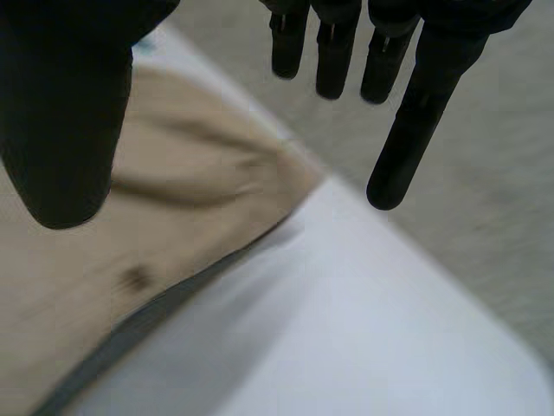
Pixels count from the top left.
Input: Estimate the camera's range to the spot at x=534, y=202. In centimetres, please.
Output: Estimated at 56.6 centimetres.
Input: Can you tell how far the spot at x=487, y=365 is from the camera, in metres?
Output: 0.499 metres or so.
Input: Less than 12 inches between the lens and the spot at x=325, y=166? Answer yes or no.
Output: no
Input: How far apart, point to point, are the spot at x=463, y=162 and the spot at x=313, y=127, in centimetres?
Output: 27.8 centimetres
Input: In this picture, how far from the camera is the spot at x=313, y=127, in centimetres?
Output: About 68.1 centimetres from the camera.
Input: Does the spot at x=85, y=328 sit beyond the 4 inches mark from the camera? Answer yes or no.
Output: yes
